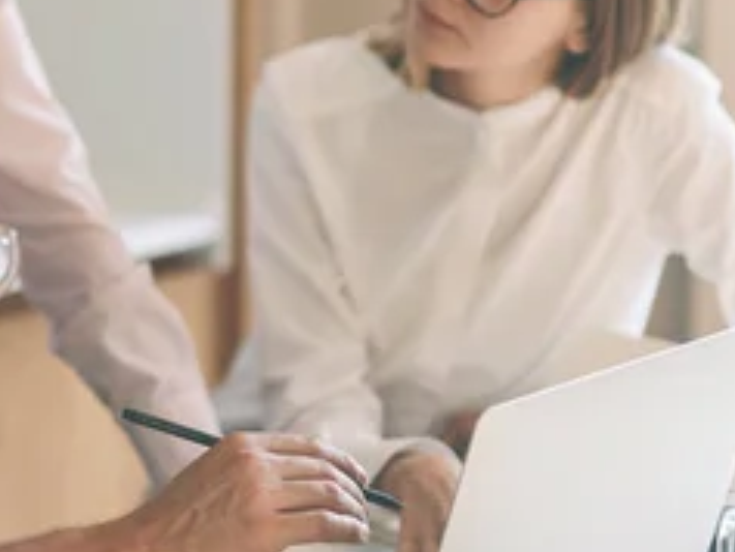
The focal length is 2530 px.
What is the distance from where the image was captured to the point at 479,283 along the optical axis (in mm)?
2520

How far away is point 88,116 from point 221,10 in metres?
0.23

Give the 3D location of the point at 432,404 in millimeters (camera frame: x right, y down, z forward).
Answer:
(63, 124, 2460)

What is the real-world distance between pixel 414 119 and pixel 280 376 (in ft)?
1.05

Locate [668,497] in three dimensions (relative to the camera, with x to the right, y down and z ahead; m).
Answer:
(0.21, 0.15, 1.78)

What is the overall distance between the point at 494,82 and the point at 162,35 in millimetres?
815

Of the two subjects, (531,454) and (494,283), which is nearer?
(531,454)

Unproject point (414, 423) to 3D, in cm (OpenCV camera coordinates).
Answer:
(4, 14, 245)

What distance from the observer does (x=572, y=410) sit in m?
1.61

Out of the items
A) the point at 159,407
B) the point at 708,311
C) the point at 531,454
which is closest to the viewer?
the point at 531,454

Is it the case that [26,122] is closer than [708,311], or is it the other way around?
[26,122]

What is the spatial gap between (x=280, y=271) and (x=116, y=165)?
89cm

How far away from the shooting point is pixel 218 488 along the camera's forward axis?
160 cm

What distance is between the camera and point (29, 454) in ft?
10.2

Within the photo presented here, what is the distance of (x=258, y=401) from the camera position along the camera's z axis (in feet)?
8.20

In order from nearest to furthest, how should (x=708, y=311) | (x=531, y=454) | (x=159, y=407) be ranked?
(x=531, y=454) < (x=159, y=407) < (x=708, y=311)

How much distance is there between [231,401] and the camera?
8.35 ft

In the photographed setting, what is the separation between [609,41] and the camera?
250 cm

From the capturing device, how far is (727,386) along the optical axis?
1.79m

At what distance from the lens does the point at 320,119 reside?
99.9 inches

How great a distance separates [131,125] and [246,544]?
5.74 feet

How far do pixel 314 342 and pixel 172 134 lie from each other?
0.92 m

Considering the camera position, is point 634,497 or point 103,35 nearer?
point 634,497
